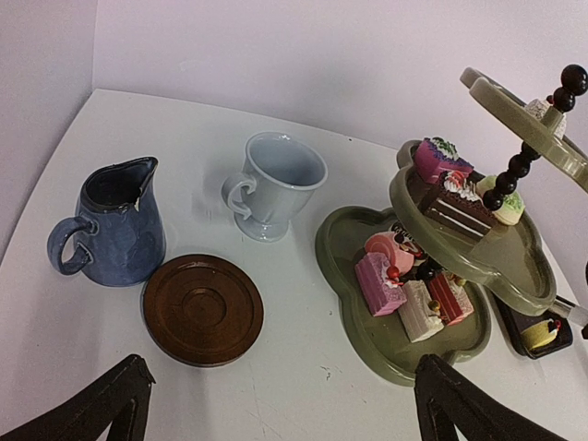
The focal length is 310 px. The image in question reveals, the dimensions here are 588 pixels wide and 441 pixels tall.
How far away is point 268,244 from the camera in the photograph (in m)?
0.35

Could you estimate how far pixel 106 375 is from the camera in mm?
73

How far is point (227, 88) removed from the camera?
504 millimetres

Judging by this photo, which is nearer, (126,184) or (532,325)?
(126,184)

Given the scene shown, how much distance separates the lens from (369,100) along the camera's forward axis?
0.56 m

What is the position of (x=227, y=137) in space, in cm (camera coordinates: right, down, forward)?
(-10.1, -12.8, 46.2)

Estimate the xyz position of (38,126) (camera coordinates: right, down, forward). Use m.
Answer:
(-0.300, -0.109, 0.271)

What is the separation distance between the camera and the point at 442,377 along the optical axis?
77 millimetres

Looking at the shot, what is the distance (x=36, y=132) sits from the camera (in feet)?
0.88

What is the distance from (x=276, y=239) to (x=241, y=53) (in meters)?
0.32

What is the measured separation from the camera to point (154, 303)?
247 mm

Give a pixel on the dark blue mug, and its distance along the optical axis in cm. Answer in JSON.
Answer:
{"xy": [114, 225], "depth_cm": 21.3}

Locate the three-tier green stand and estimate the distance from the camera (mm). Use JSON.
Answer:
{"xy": [367, 341], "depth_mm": 296}

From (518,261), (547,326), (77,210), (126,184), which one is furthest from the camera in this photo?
(547,326)

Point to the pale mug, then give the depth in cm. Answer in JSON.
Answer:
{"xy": [276, 188], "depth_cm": 28.7}

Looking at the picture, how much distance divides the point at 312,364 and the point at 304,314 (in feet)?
0.18

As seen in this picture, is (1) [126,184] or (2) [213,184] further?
(2) [213,184]

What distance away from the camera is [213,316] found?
265 mm

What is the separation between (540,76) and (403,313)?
68.0cm

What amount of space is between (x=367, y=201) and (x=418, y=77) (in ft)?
0.93
